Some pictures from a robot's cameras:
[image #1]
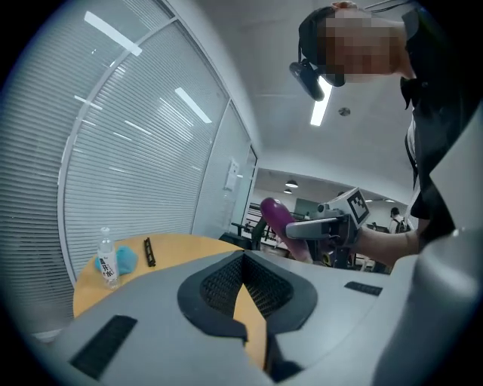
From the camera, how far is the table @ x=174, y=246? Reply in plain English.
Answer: Looks like 0.65 meters.
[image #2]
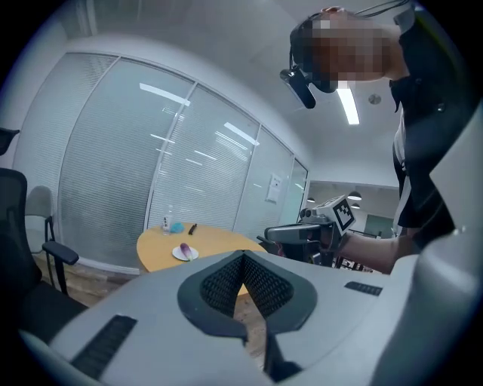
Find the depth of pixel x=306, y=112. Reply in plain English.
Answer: Looks like 1.92 meters.
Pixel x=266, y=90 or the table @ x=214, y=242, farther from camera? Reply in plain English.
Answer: I think pixel x=266, y=90.
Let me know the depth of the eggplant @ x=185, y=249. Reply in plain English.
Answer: The depth is 0.59 meters.
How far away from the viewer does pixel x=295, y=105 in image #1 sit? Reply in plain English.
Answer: Somewhere near 1.84 meters.
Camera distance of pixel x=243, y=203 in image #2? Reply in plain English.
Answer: I'd estimate 1.66 meters.
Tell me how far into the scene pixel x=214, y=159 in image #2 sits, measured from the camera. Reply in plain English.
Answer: It's about 1.33 meters away.
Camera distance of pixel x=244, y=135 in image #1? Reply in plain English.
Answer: Pixel x=244, y=135 in image #1 sits about 1.96 meters away.
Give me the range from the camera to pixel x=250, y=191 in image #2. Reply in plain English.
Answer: 1.70 meters, roughly.
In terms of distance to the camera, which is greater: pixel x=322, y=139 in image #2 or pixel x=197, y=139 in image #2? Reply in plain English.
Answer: That's pixel x=322, y=139 in image #2.
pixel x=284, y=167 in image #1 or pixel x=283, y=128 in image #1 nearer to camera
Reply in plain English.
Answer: That would be pixel x=283, y=128 in image #1.
